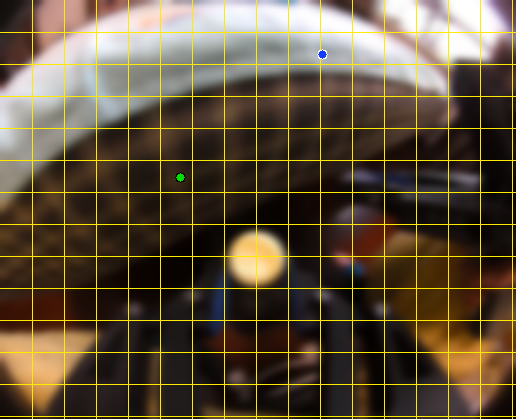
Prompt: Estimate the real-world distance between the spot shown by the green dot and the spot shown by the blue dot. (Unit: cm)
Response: 13.3

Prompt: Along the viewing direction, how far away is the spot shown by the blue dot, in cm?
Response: 10.6

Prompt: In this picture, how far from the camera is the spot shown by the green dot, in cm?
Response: 12.0

